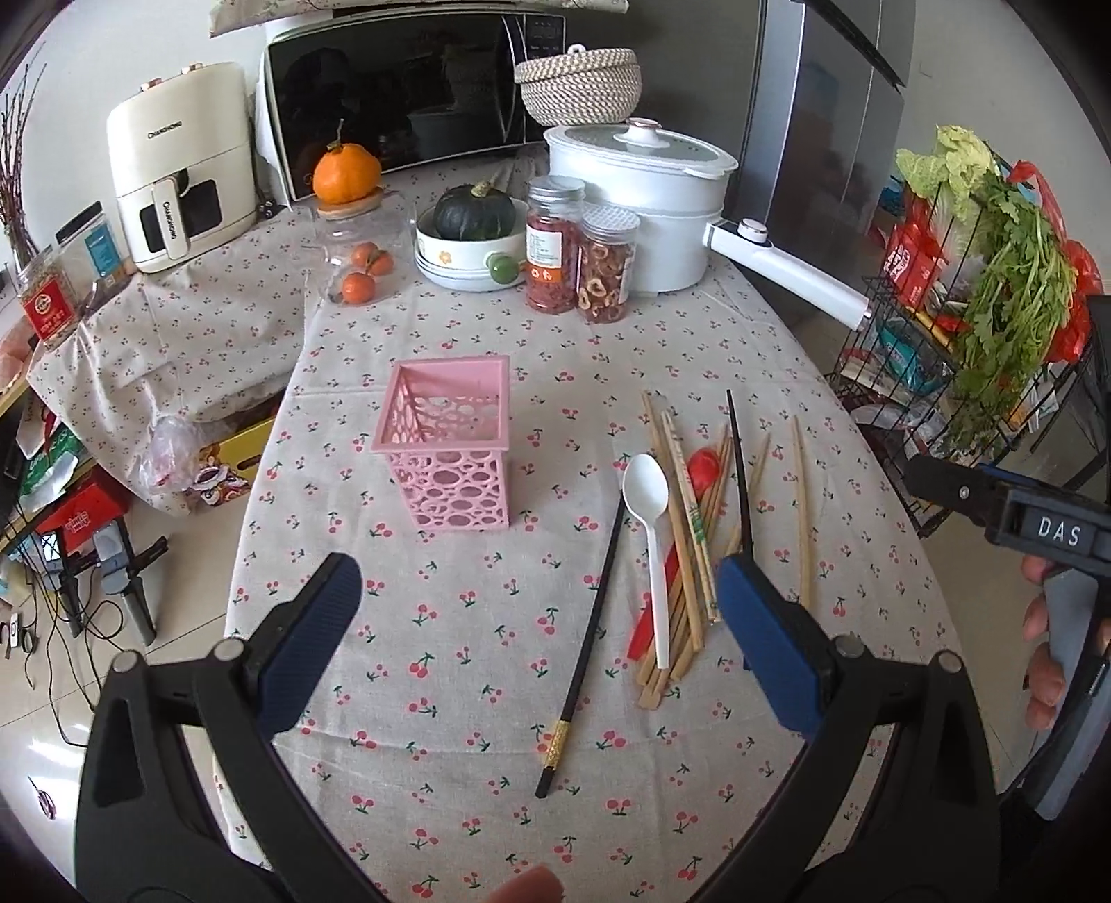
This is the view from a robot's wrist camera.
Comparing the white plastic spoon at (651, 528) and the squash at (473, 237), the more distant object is the squash.
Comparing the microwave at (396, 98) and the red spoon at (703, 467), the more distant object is the microwave.
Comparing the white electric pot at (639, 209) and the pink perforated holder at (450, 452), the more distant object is the white electric pot.
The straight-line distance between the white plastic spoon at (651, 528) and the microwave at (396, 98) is 0.609 m.
